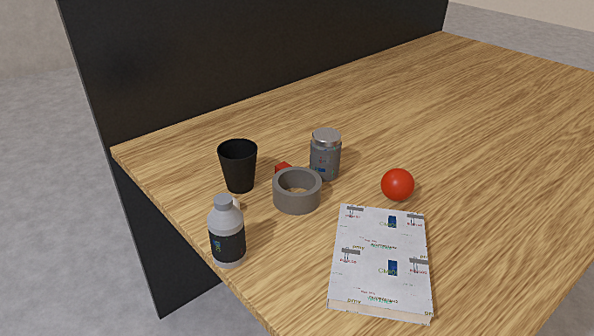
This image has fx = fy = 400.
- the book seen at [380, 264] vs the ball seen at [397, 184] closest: book
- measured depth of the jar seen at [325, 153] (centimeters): 83.5
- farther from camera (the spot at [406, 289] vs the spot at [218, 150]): spot at [218, 150]
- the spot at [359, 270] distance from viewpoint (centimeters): 65.4
